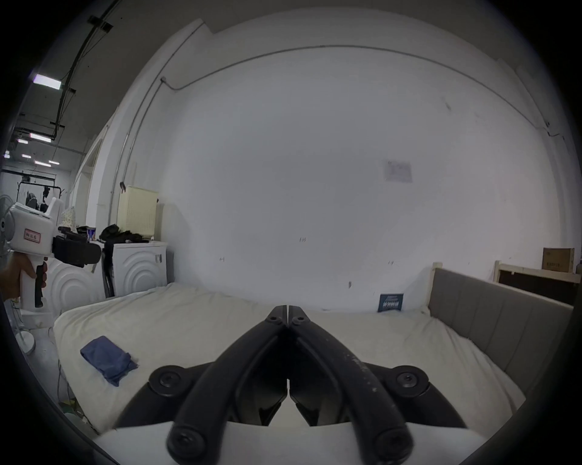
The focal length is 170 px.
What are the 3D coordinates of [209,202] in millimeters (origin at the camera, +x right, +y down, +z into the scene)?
(-701, -265, 1366)

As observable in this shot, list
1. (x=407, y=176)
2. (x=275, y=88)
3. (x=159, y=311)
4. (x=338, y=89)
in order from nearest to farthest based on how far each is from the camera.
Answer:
(x=159, y=311) < (x=407, y=176) < (x=338, y=89) < (x=275, y=88)

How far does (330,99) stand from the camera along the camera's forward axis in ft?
3.73

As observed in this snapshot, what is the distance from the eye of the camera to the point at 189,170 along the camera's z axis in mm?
1455

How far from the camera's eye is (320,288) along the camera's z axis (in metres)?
1.12

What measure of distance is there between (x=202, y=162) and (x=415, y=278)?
202.3 cm

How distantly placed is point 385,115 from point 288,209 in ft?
3.61

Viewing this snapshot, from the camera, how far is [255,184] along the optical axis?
126.4 centimetres

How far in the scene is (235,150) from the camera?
132.6 centimetres

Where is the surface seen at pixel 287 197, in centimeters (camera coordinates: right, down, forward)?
(-2.8, -25.0, 120.0)

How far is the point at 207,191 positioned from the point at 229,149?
1.382ft

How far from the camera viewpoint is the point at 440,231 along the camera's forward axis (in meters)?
0.92

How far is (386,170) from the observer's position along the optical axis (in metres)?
1.04

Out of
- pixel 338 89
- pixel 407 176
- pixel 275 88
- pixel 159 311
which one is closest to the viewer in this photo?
pixel 159 311

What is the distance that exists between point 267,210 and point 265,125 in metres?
0.75

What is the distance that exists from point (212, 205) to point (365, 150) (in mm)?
1280

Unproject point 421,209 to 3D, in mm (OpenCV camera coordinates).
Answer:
(909, -161, 968)

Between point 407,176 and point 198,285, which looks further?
point 198,285

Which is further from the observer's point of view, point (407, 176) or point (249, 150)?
point (249, 150)

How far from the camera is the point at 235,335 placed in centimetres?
66.5

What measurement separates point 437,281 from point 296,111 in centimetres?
163.3

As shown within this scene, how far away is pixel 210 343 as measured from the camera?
573 mm
